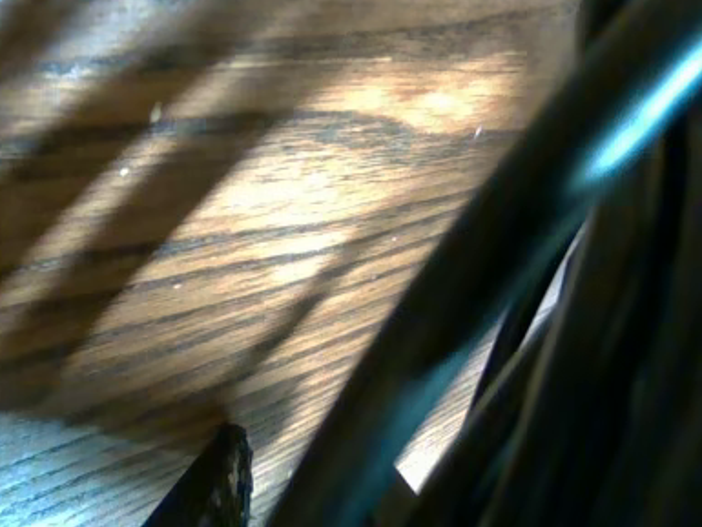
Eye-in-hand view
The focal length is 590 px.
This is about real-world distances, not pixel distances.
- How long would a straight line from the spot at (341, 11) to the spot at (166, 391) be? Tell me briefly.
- Looks like 0.052 m.
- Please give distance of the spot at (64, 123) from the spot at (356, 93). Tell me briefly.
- Best guess: 0.034 m.
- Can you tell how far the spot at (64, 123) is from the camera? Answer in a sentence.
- The spot at (64, 123) sits about 0.047 m away.
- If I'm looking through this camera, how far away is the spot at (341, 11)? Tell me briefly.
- Somewhere near 0.060 m.
